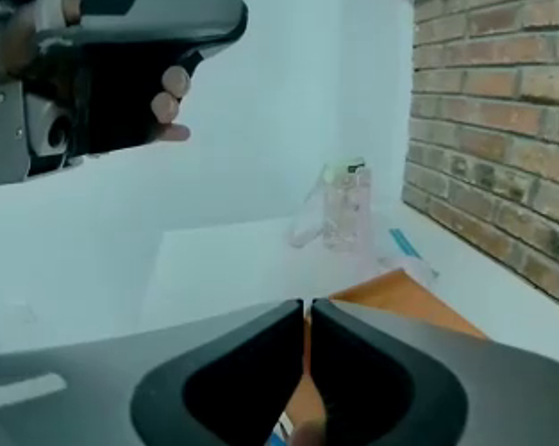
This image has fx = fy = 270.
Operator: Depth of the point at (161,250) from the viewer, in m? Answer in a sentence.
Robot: From where the picture was taken, the point at (161,250) is about 0.534 metres away.
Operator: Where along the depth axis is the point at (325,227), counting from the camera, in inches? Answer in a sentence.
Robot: The point at (325,227) appears at a camera distance of 20.2 inches.
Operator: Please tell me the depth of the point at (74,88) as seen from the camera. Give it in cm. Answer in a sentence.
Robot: From the lens, the point at (74,88) is about 12.3 centimetres away.
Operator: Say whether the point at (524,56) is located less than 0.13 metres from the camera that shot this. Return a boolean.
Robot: False
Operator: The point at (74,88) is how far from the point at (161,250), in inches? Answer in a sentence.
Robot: The 3D distance between the point at (161,250) and the point at (74,88) comes to 17.6 inches.
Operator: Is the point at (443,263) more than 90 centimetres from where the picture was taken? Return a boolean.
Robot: False
